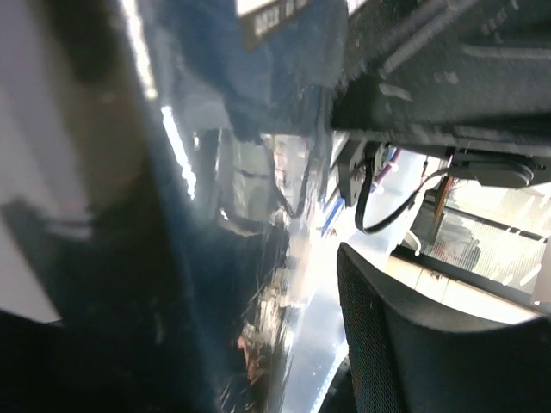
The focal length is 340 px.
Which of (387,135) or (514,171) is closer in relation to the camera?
(387,135)

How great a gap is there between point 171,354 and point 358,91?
8.1 cm

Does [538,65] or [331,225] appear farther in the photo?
[331,225]

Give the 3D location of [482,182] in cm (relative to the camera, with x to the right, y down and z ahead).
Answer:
(17.2, -2.1, 28.4)

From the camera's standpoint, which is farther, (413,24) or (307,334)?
(307,334)

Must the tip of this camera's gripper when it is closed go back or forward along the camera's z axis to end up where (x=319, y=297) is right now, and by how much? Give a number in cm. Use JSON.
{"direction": "forward", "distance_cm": 20.2}

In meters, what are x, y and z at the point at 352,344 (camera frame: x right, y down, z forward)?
(0.025, 0.047, 0.116)

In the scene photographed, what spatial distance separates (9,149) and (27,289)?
34mm

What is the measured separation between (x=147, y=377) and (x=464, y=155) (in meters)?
0.278

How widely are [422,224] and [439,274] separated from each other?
2.346ft

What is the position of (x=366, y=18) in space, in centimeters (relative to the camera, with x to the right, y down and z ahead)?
(3.9, -8.6, 15.2)

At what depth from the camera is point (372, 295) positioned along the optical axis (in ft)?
0.294

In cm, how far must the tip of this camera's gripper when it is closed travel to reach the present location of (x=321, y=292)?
21.4

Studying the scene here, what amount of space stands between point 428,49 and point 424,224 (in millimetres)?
4025

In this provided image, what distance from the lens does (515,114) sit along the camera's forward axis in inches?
3.27

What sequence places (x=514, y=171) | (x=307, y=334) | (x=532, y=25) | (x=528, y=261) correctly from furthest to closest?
(x=528, y=261) > (x=307, y=334) > (x=514, y=171) > (x=532, y=25)

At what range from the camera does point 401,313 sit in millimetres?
75

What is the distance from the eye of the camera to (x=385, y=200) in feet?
1.661

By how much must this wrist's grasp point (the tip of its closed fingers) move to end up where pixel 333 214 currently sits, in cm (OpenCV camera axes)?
(4.7, -1.3, 13.6)

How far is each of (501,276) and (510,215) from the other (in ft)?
2.096

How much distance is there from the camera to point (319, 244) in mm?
280

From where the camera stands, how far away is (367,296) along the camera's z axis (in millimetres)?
94

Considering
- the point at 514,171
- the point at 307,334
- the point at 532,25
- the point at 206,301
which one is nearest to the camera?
the point at 532,25

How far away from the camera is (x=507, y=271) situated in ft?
10.898

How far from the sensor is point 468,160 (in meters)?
0.270

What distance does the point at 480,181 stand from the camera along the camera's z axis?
283 millimetres

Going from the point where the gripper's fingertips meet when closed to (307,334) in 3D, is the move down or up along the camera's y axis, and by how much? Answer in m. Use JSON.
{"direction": "down", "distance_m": 0.117}
